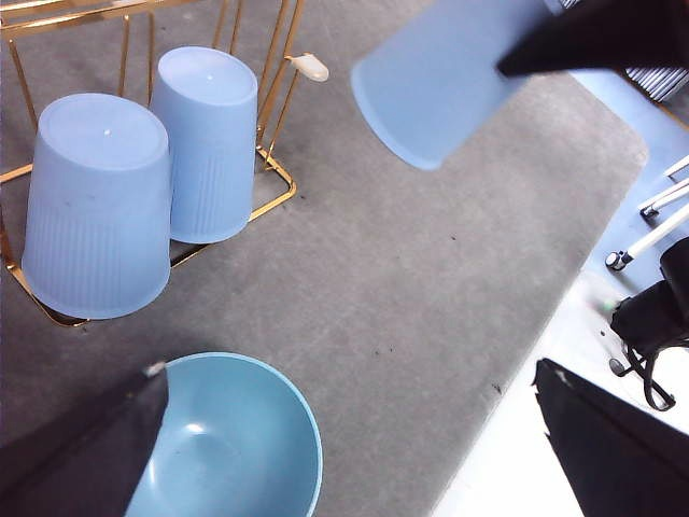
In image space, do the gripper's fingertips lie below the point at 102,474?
no

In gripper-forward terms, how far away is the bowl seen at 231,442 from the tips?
5.9 inches

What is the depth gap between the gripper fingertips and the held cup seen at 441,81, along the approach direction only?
2.3 inches

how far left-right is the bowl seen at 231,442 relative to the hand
left by 3.1 inches

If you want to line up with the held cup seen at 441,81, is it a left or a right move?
right

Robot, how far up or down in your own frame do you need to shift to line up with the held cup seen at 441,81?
up by 2.7 inches

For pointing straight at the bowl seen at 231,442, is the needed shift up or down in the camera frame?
down

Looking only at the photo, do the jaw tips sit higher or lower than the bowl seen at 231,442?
higher

